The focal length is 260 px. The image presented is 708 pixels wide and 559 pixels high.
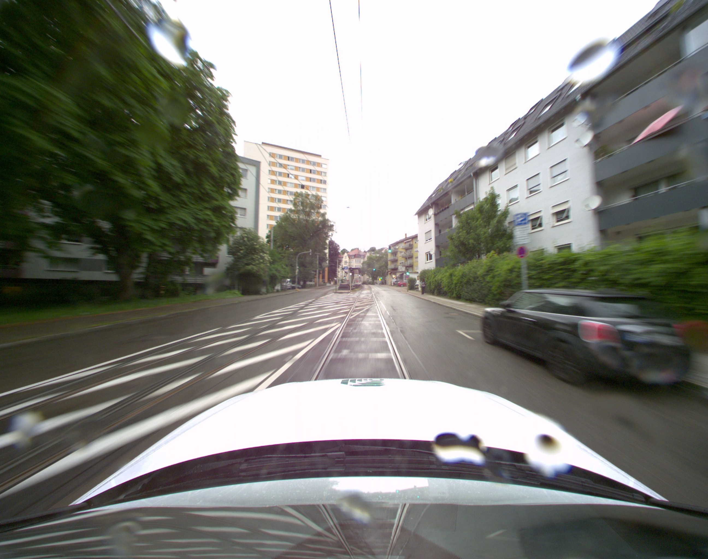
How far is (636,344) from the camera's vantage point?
370 cm

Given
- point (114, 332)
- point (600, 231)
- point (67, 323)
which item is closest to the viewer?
point (114, 332)

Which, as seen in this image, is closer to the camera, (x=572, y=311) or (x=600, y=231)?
(x=572, y=311)

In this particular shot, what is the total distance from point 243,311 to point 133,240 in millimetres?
10114

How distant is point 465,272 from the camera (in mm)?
17870

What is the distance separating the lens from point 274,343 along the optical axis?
6.42 metres

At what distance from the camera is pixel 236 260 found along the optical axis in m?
30.4

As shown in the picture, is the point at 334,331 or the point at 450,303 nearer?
the point at 334,331

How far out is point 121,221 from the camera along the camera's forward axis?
13547 mm

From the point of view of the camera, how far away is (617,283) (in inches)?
302

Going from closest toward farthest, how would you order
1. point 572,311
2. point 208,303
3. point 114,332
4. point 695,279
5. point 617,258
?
point 572,311
point 695,279
point 617,258
point 114,332
point 208,303

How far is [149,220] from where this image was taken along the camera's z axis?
48.3 ft

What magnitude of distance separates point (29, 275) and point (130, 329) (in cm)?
2887

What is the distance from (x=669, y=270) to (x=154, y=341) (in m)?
12.5

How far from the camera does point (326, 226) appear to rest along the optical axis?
5735cm

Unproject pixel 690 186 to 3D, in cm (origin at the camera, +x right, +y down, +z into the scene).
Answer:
(1433, -391, 1144)

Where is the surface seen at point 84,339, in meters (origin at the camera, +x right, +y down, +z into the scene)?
(-7.76, 1.73, 7.50)

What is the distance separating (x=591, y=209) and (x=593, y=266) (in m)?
9.49

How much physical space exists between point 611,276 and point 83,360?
13090 millimetres

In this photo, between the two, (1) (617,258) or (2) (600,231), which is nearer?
(1) (617,258)

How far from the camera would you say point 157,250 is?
49.5 feet

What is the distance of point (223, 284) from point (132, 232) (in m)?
18.8

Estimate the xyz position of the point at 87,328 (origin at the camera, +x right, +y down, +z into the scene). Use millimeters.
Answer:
(-9055, 1668, 8833)
